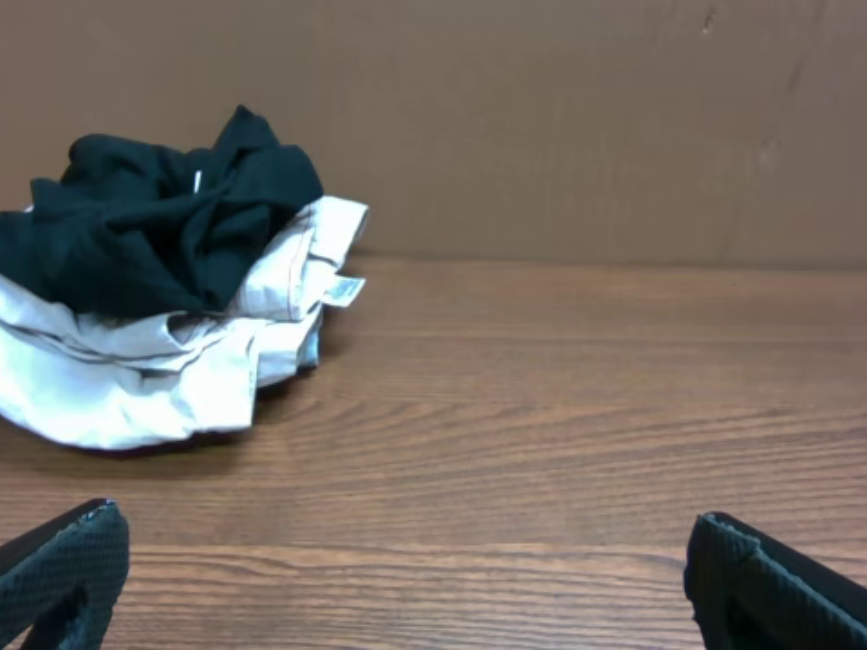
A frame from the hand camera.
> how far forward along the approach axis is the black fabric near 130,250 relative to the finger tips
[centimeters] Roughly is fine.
22
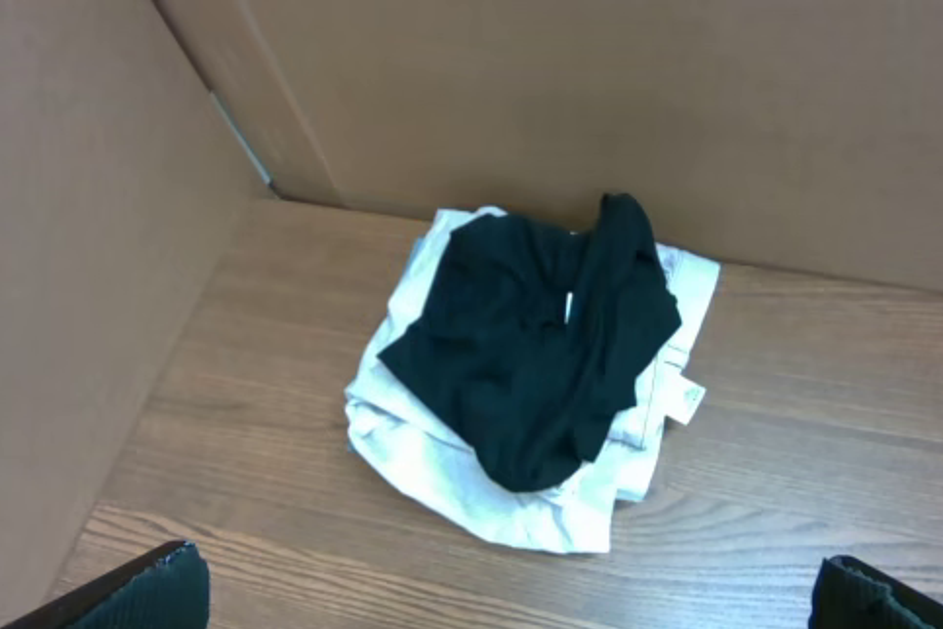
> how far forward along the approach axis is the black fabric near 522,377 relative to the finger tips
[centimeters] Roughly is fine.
36
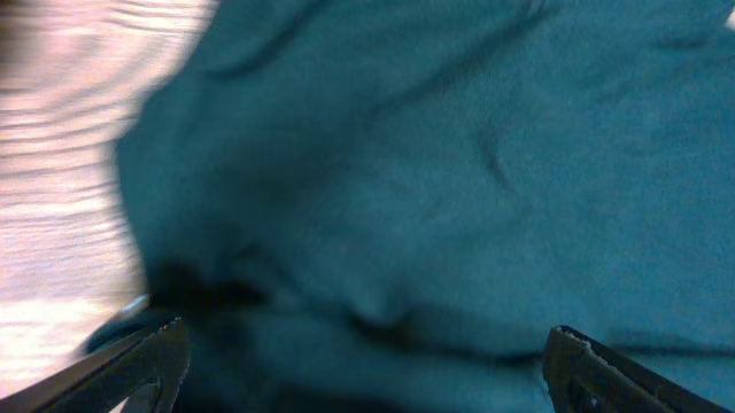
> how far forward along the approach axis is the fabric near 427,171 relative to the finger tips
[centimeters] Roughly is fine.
10
